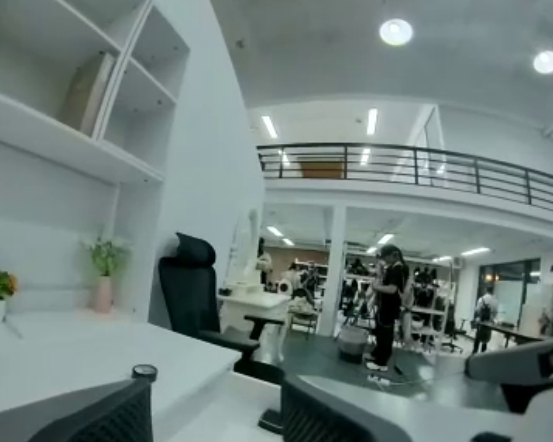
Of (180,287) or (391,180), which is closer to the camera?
(180,287)

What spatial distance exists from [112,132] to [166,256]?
594 millimetres

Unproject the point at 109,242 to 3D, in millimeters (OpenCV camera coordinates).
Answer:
(-543, 52, 638)

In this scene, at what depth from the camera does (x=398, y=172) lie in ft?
15.001

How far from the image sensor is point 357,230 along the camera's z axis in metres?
5.085

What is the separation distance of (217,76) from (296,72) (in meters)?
3.203

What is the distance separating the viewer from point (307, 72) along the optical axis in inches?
163.85

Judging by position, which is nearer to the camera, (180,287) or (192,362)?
(192,362)

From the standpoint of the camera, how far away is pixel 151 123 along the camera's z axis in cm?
81.6

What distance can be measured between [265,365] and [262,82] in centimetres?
475.2

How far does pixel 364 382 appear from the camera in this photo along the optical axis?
6.887 ft

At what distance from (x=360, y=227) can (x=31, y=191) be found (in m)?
5.242

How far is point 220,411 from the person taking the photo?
1.430 ft

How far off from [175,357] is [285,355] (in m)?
2.556

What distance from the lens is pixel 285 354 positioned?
104.60 inches

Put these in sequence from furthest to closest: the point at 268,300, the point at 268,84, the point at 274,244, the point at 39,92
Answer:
the point at 274,244, the point at 268,84, the point at 268,300, the point at 39,92

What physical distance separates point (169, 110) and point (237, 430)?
1032 millimetres

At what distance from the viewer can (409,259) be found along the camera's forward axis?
4.781 metres

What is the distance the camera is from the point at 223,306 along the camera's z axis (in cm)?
168.1

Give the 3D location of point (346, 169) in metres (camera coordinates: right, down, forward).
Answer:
(1.352, -0.999, 4.659)

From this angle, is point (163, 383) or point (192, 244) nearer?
point (163, 383)

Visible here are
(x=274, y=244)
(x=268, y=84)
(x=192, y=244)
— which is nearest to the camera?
(x=192, y=244)

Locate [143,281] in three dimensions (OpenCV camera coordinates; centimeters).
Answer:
(-45.0, 19.6, 68.7)
